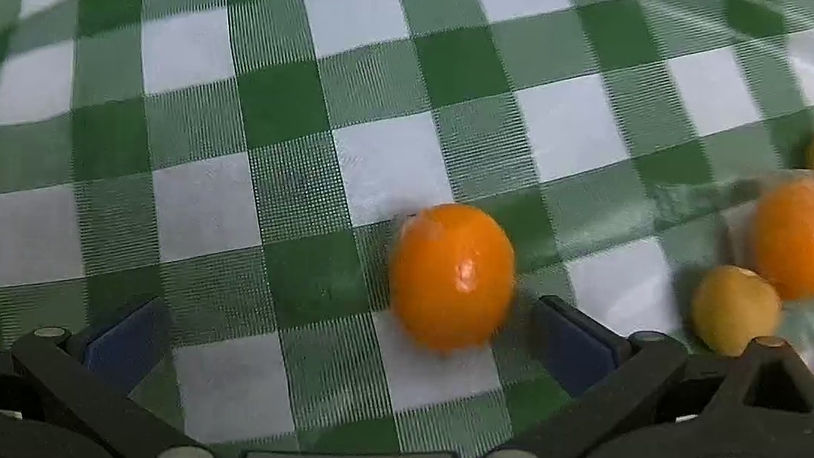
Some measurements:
Prompt: Using the wrist camera's axes, express the position of the yellow-brown fruit at <735, 305> relative to the orange at <453, 258> as left/right, up/down and forward/back distances.
Response: right 84 mm / down 17 mm / back 8 mm

Prompt: Is the gripper opening of 20 mm wide enough to fit around the orange at <453, 258>?
Response: no

